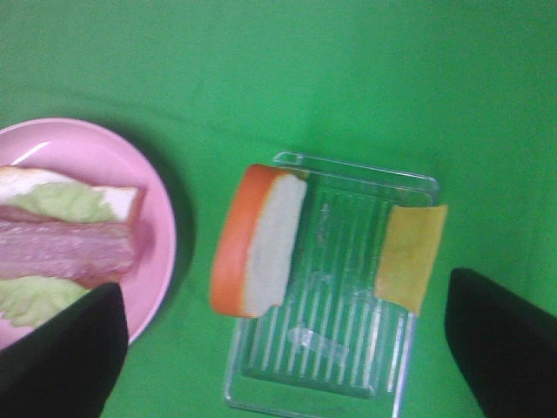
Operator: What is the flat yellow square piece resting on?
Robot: The yellow square piece is resting on the clear tray.
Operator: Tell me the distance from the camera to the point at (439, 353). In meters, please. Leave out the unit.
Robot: 0.380
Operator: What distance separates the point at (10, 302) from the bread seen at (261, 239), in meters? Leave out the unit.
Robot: 0.230
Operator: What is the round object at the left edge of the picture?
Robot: A pink plate
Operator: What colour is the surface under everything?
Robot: Green
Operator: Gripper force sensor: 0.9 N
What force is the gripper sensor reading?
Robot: The gripper force sensor reads 0.9 N.
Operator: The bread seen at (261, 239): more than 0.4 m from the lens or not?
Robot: No
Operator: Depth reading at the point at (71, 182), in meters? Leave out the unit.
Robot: 0.364
